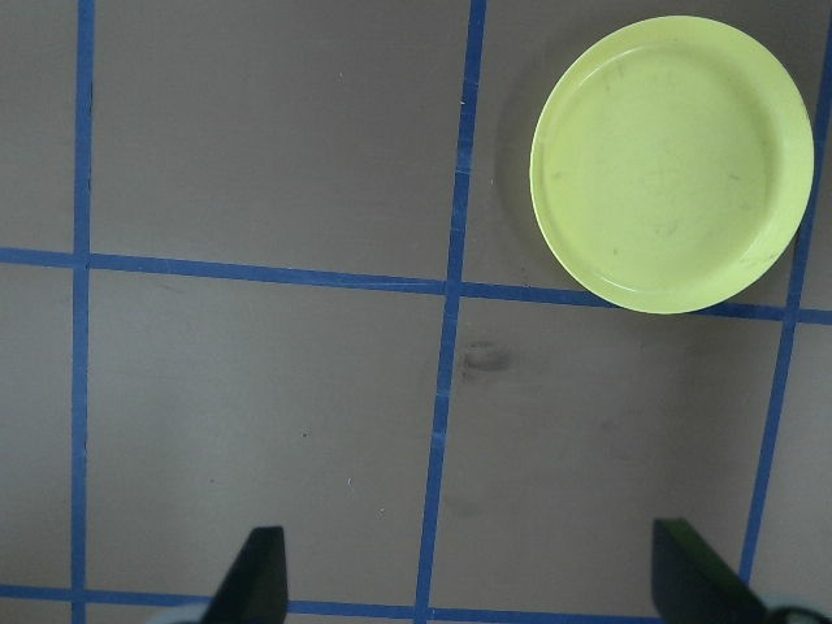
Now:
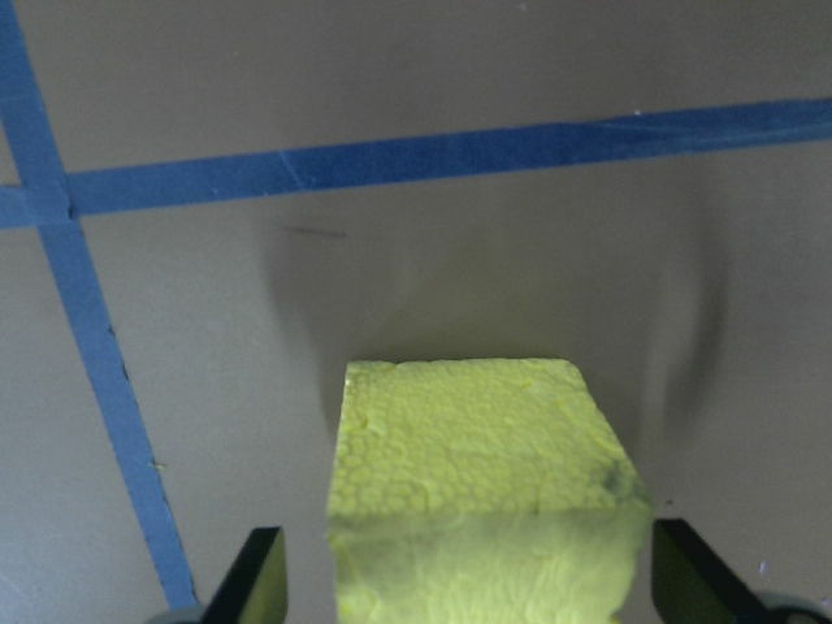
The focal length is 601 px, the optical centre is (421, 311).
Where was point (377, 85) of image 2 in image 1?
[202, 244]
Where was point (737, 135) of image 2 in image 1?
[326, 282]
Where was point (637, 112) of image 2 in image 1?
[291, 268]
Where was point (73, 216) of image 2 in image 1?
[87, 268]
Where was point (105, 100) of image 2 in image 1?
[110, 232]
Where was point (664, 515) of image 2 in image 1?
[303, 442]
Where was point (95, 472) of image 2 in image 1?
[60, 373]
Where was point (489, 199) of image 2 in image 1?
[237, 289]
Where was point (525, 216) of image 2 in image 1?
[250, 297]
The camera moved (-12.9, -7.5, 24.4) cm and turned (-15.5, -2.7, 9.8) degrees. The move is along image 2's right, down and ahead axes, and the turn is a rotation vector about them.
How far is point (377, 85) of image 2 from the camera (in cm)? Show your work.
Same point in image 1: (202, 244)
Lens distortion: small
Corrected for the turn = (202, 244) rotated by (15.5, 2.7, -9.8) degrees = (199, 112)
Shift in x = 199 − 377 = -178 px
Pixels from centre = 199 − 421 = -222 px
Depth = (focal length × move right − pixels from centre × move ahead) ÷ shift = (601 × (-12.9) − (-222) × 24.4) ÷ (-178) = (-7752.9 − (-5416.8)) ÷ (-178) = -2336.1 ÷ (-178) = 13.1 cm
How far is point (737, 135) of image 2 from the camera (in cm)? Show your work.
Same point in image 1: (326, 282)
Lens distortion: small
Corrected for the turn = (326, 282) rotated by (15.5, 2.7, -9.8) degrees = (333, 130)
Shift in x = 333 − 737 = -404 px
Pixels from centre = 333 − 421 = -88 px
Depth = (focal length × move right − pixels from centre × move ahead) ÷ shift = (601 × (-12.9) − (-88) × 24.4) ÷ (-404) = (-7752.9 − (-2147.2)) ÷ (-404) = -5605.7 ÷ (-404) = 13.9 cm
